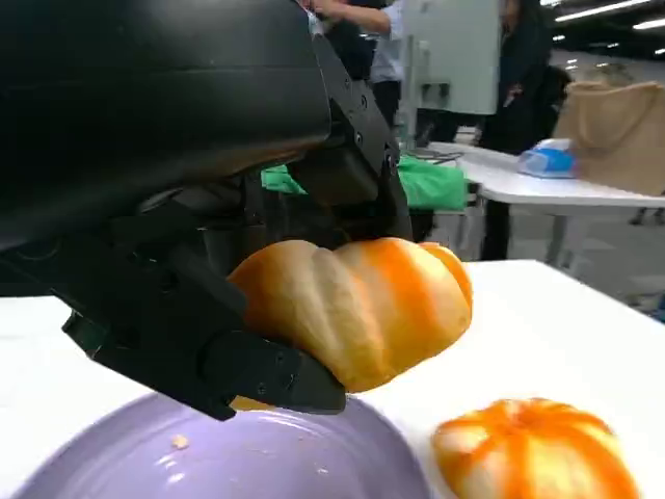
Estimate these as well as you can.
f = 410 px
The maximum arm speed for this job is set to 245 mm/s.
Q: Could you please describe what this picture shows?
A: A black robotic gripper holds an orange-and-white bread-like item above a purple plate on a white table, with a similar item resting nearby and people and another table in the background.
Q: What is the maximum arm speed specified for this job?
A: The maximum arm speed is 245 mm/s.
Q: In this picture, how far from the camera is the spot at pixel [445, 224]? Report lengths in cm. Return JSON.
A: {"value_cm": 73.8}
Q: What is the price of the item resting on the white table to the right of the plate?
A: The photo cannot show that.
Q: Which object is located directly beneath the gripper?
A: The purple plate.
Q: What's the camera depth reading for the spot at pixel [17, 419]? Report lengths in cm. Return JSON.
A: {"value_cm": 26.3}
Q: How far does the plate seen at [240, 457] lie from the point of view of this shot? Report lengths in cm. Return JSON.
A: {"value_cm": 23.7}
